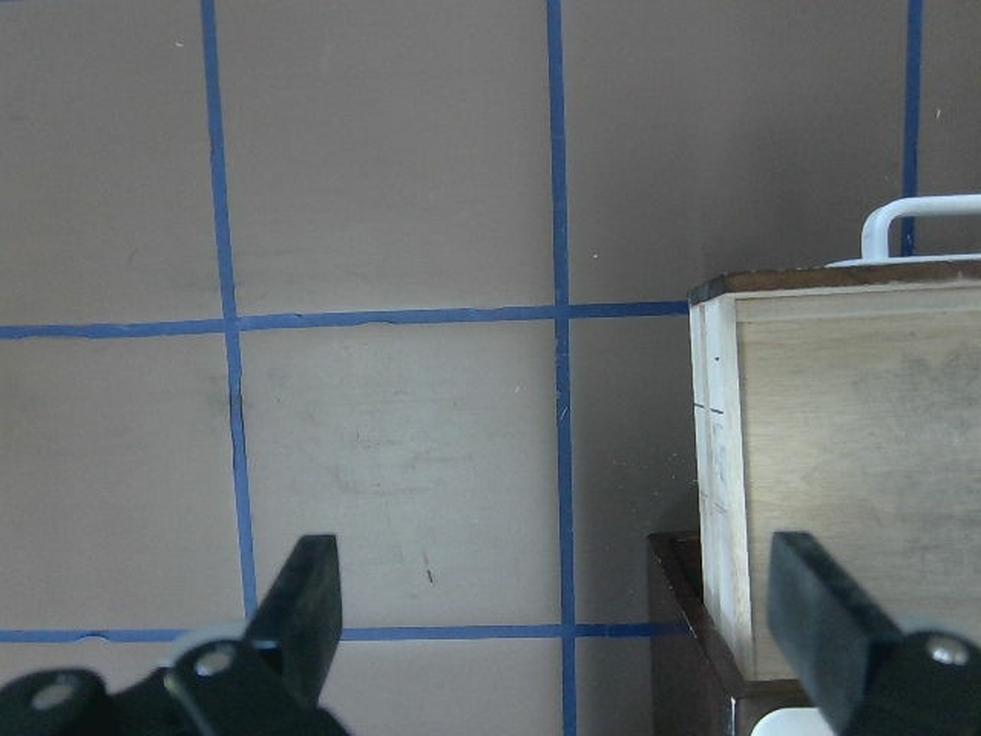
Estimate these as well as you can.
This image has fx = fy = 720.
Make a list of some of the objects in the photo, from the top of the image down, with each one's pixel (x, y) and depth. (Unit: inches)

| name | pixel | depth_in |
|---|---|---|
| white handle | [876, 227] | 14.3 |
| wooden box | [842, 407] | 14.9 |
| dark brown wooden box | [699, 689] | 14.4 |

